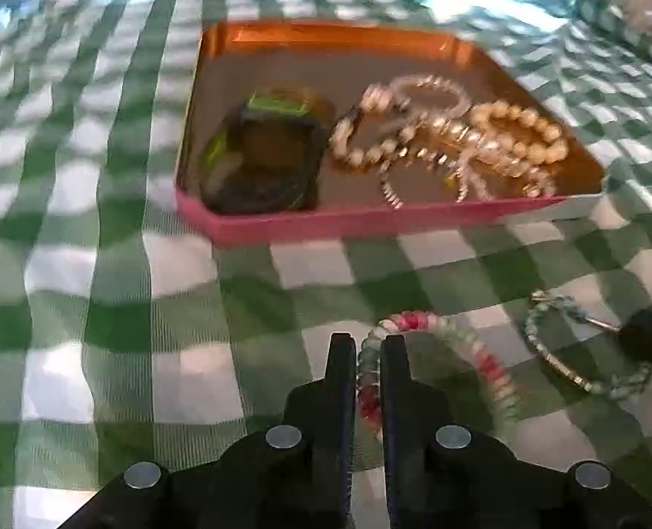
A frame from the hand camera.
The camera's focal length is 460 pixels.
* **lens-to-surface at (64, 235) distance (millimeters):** 192
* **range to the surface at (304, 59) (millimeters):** 346
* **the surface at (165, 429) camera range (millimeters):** 143
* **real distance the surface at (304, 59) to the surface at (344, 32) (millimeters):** 58
